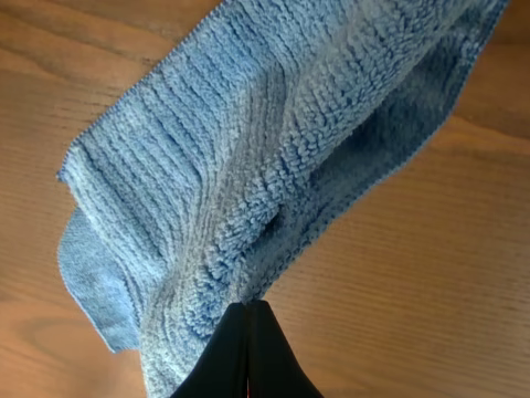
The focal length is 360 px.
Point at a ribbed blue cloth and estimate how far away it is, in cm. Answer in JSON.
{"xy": [299, 94], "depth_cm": 13.5}
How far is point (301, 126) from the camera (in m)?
0.129
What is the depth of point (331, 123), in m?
0.128
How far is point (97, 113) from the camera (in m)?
0.190
